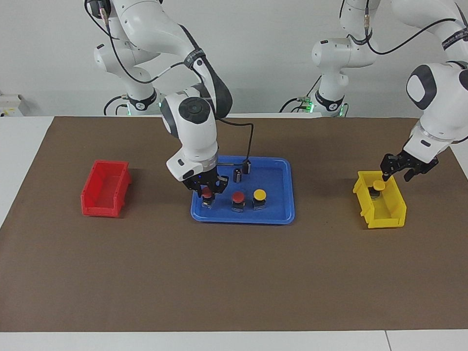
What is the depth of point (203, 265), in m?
0.882
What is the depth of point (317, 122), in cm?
123.9
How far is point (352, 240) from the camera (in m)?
0.936
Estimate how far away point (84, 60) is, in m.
1.678
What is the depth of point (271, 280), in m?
0.862
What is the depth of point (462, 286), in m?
0.861
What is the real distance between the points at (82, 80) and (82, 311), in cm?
146.1
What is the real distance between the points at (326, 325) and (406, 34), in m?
1.606
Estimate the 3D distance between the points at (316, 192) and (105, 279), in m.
0.721
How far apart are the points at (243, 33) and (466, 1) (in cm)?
113.1
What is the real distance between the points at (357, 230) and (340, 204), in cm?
10.4
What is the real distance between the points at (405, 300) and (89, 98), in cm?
195.8
